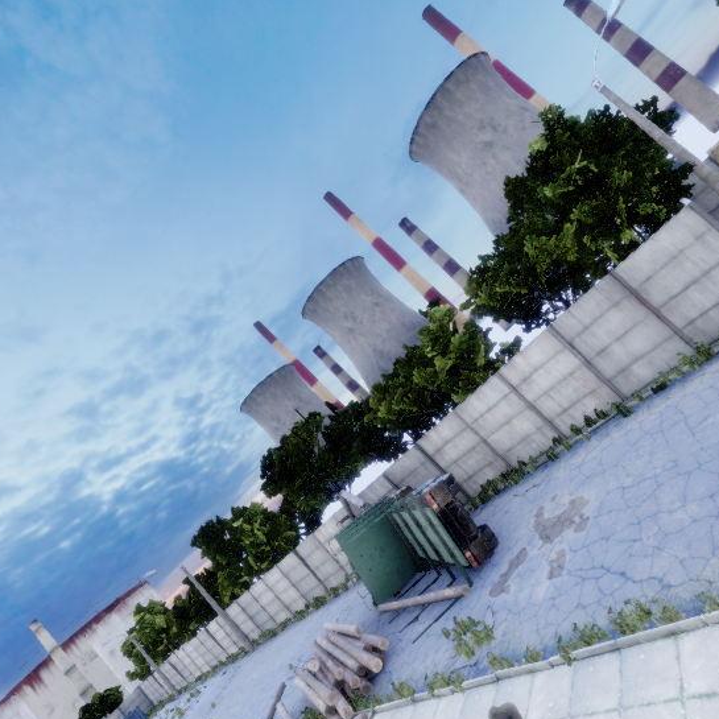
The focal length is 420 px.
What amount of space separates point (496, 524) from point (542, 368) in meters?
6.06

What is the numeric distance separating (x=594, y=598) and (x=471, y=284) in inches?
596

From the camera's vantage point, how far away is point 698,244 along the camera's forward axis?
1210 centimetres

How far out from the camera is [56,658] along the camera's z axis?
8073 centimetres

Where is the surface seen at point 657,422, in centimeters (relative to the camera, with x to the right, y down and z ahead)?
(860, 182, 1174)

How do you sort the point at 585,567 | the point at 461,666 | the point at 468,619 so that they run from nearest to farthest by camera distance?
the point at 585,567 < the point at 461,666 < the point at 468,619

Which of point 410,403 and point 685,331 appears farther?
point 410,403

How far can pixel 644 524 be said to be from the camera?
351 inches

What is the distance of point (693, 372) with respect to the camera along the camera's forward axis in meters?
12.3

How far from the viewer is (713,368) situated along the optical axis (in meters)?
11.6

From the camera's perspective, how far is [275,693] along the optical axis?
2089 cm

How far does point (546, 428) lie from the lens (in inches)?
652

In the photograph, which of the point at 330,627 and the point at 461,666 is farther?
the point at 330,627

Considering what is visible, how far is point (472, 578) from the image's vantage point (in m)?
13.5

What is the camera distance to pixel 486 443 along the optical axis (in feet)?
59.8

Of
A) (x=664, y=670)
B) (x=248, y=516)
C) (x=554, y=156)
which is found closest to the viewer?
(x=664, y=670)

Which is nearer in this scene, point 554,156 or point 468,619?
point 468,619

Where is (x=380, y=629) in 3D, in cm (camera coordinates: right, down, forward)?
(86, 1044, 1636)

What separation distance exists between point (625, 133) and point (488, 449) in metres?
14.6

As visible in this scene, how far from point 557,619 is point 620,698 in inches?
99.4

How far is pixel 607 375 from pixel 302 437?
22436 mm

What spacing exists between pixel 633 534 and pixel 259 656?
102ft

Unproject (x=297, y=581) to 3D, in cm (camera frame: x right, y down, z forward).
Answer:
(-428, 1563, 3015)
